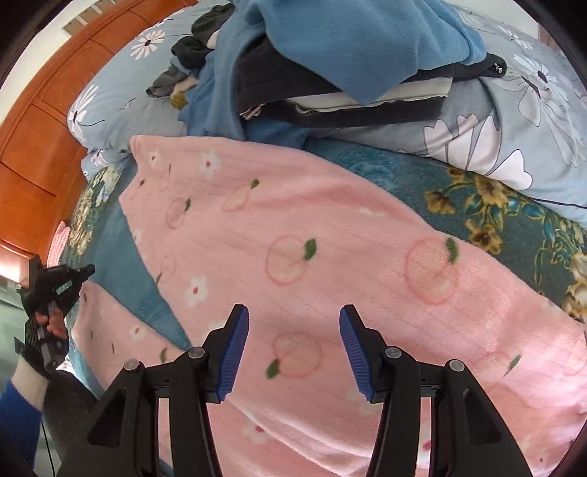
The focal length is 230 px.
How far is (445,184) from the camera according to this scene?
16.8cm

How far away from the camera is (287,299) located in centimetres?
17.0

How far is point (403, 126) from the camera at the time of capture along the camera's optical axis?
167 mm

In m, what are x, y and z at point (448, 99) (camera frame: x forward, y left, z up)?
(0.144, -0.154, 0.153)

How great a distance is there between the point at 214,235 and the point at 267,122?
0.126 metres

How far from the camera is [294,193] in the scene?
18.9cm

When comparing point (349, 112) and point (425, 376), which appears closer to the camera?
point (425, 376)

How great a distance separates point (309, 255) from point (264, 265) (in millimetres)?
40

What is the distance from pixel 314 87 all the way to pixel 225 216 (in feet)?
0.492

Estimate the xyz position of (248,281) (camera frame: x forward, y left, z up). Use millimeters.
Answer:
(191, 39, -24)

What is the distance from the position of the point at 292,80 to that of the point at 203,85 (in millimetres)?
201

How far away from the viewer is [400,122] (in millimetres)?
164

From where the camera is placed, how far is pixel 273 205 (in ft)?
0.653

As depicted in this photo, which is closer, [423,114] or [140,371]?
[140,371]

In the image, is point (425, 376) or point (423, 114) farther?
point (423, 114)

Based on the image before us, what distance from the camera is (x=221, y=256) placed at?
0.212m

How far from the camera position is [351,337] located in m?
0.094
